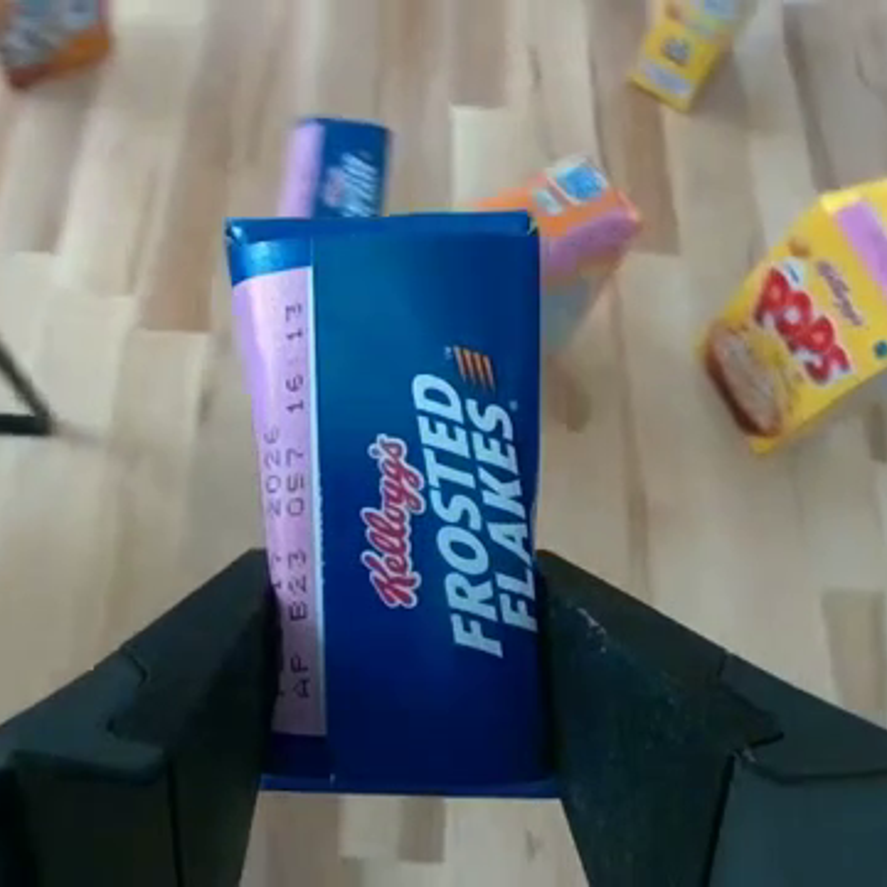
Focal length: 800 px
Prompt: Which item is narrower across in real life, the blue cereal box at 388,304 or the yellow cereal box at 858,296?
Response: blue cereal box

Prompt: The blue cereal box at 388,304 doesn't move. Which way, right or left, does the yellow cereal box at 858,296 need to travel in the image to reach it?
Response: left

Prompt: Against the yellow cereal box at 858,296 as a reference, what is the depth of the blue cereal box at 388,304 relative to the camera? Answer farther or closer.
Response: closer

